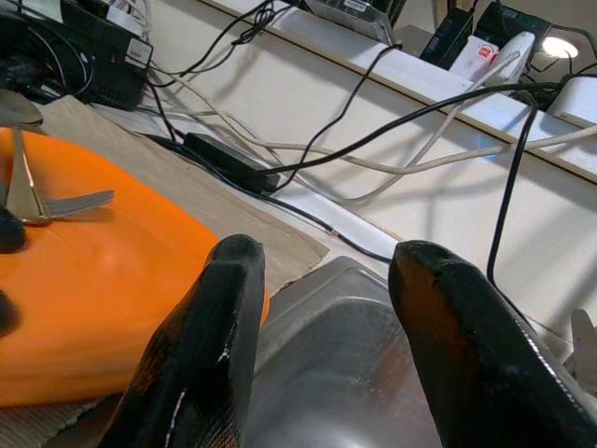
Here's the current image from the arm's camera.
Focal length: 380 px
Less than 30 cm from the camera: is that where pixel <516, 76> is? Nope
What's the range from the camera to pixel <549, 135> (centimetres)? Around 38.3 cm
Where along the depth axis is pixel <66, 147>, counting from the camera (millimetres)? Around 276 mm
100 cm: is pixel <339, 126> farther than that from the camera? Nope
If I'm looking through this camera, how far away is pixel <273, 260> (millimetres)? Around 326 mm
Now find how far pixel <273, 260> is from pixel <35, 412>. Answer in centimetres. Around 21.9 cm
